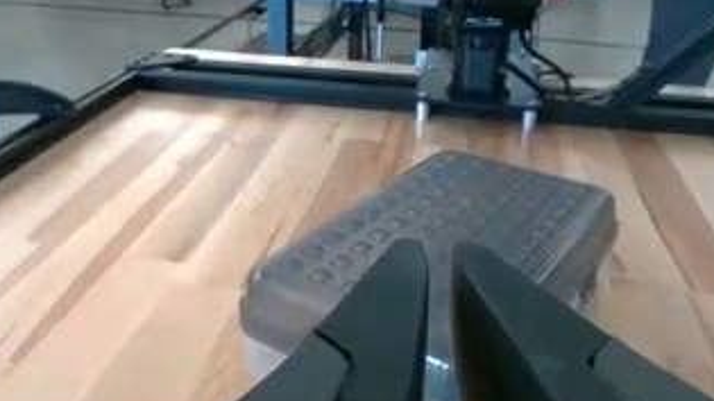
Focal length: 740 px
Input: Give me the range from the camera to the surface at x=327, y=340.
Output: 0.075m
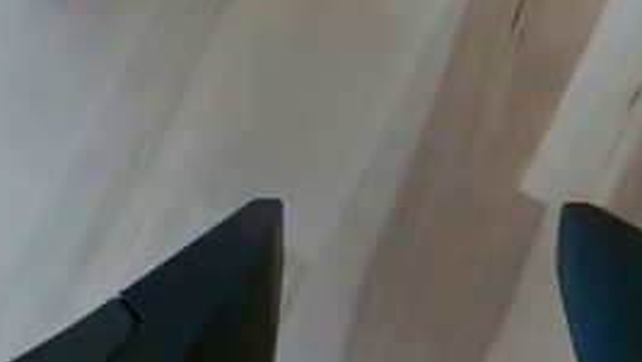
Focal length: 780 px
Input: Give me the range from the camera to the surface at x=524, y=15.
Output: 0.234m
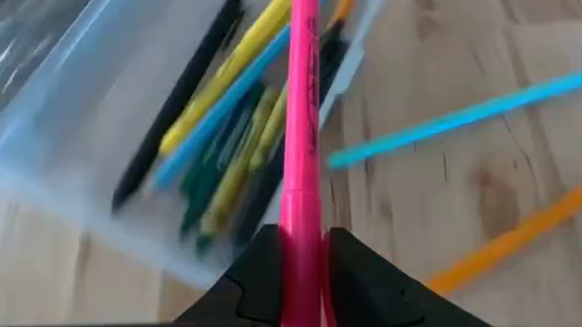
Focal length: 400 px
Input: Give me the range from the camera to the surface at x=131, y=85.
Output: 0.225m
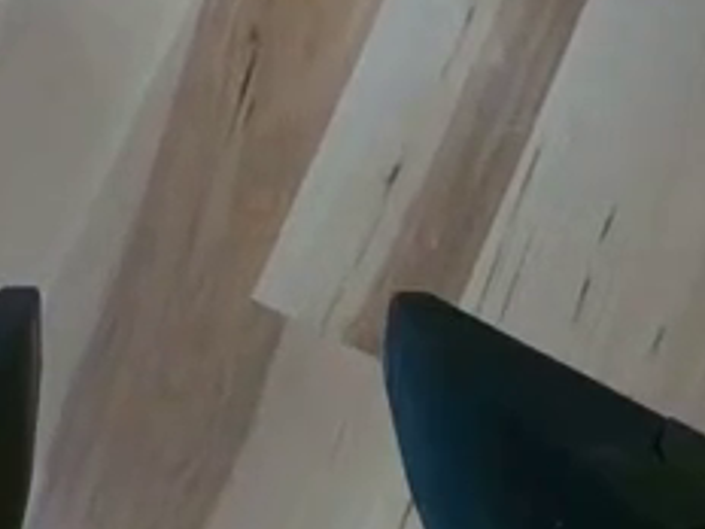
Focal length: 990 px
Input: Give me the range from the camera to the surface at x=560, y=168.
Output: 0.246m
